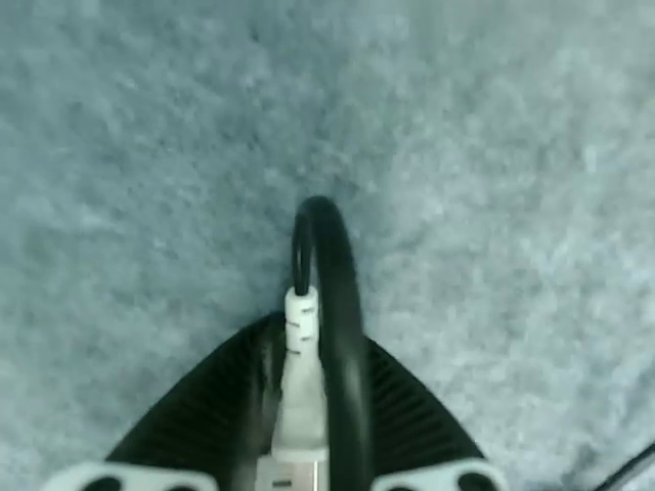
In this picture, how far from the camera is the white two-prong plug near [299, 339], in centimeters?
about 11.8 cm
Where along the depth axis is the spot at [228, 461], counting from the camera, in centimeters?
about 8.2 cm
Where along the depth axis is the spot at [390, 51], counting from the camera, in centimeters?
about 11.4 cm
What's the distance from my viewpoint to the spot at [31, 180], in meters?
about 0.128 m
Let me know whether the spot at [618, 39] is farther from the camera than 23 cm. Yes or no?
no
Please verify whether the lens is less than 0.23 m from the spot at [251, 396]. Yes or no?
yes
